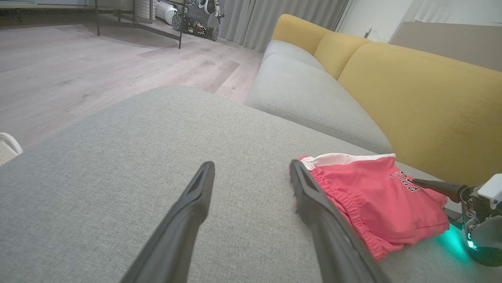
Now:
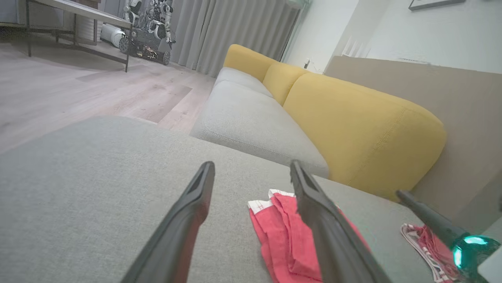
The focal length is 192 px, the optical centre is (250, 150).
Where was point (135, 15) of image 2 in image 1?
out of view
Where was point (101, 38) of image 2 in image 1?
[156, 16]
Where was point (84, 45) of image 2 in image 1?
[142, 23]
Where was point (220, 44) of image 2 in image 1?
[268, 16]
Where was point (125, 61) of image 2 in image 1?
[179, 37]
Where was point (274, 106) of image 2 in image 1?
[329, 80]
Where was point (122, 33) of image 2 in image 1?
[174, 10]
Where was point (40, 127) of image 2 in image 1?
[113, 98]
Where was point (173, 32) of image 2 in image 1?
[222, 5]
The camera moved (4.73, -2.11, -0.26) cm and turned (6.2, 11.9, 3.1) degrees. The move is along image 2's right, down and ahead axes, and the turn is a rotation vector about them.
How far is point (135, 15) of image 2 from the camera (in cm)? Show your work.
Match in image 1: out of view, so can't triangulate
Depth by eye: about 278.5 cm
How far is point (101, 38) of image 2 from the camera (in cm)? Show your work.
Match in image 1: (156, 16)
Lens distortion: too large to triangulate
Depth by eye: about 278.4 cm
